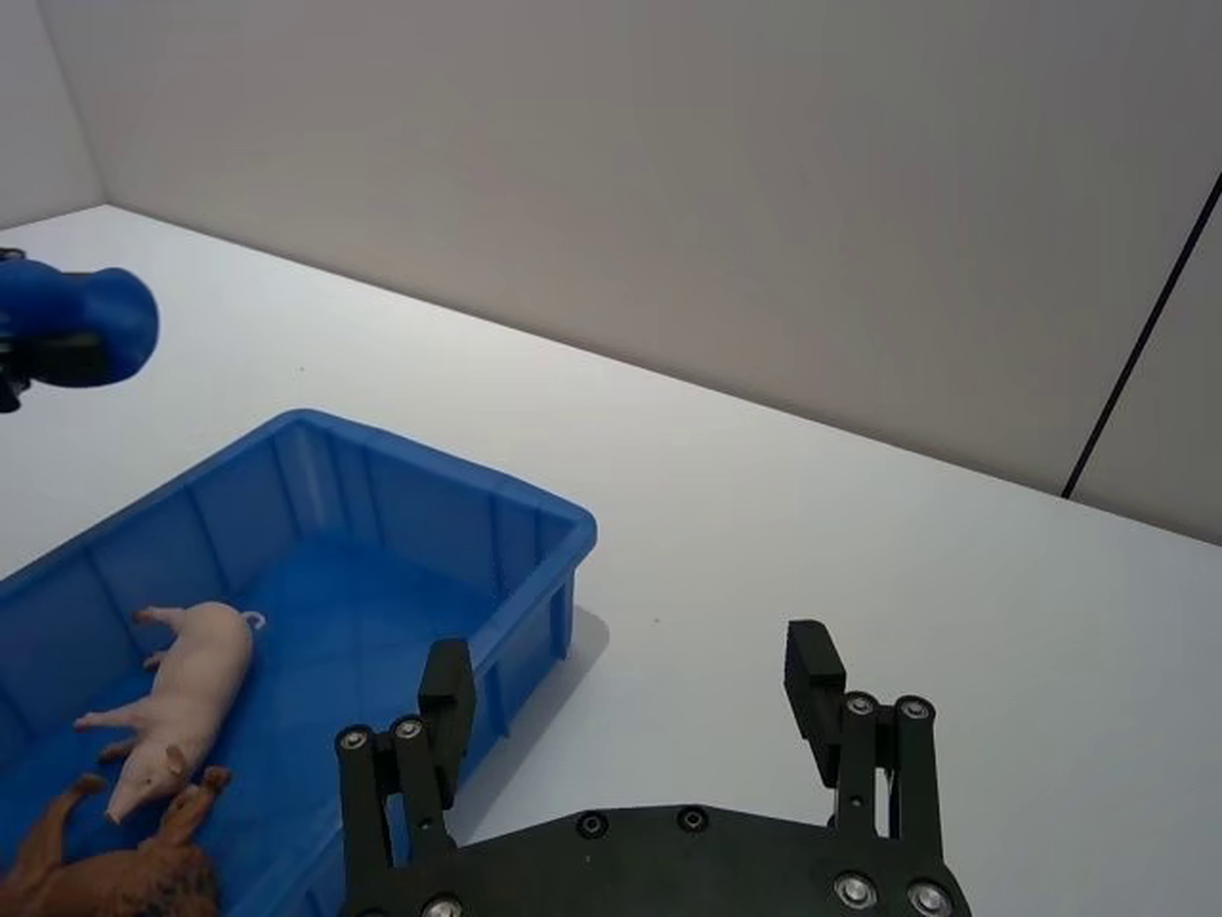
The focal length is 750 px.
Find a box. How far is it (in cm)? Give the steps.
Position in the image: (543, 511)
Edge pixels: (221, 861), (335, 417)
Size in the image = √((335 − 221)² + (861 − 417)²) = 458 px
Physical size ≈ 19.4 cm
Distance from the camera = focal length × physical size ÷ size in the image = 750 × 19.4 ÷ 458 = 31.8 cm
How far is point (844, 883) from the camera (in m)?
0.099
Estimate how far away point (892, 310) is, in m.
0.465
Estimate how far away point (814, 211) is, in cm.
45.8
